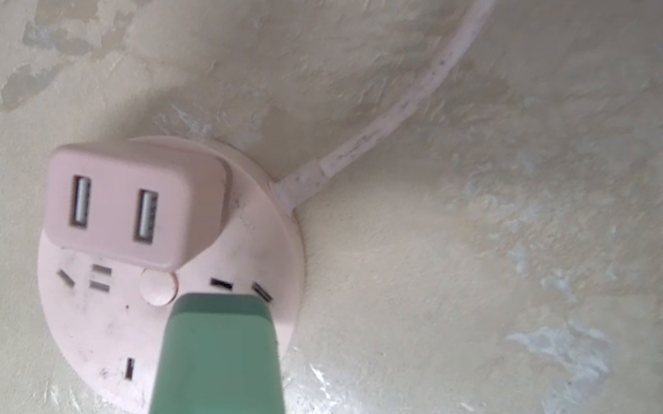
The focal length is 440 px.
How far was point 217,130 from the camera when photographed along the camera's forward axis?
173 millimetres

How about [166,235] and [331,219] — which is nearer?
[166,235]

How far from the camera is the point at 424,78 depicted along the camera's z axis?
0.565 ft

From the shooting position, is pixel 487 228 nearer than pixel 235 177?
No

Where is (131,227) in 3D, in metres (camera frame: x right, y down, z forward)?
(-0.049, 0.005, 0.101)

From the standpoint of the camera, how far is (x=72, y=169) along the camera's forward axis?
0.100 meters

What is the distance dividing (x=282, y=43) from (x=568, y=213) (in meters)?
0.113

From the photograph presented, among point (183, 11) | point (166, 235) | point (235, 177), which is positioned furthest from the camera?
point (183, 11)

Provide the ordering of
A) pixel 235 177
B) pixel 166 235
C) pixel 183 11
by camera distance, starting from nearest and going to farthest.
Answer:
pixel 166 235 → pixel 235 177 → pixel 183 11

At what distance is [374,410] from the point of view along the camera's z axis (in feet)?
0.613

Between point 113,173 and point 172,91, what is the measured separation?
0.080 meters

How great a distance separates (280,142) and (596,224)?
0.110 m

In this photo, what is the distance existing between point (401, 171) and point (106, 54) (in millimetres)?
125

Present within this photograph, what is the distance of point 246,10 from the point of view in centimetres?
16.8

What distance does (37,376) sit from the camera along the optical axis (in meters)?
0.184

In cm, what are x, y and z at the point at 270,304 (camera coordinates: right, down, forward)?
(-2.2, 3.1, 15.1)

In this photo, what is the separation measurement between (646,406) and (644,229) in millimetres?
58

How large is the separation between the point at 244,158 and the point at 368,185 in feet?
0.155

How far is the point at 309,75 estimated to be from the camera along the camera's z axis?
6.73 inches

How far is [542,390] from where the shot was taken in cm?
18.7

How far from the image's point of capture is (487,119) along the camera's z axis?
17.4 centimetres

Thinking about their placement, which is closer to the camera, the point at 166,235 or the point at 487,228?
the point at 166,235

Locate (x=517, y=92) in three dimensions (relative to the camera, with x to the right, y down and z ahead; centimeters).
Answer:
(5.9, -3.6, 17.4)
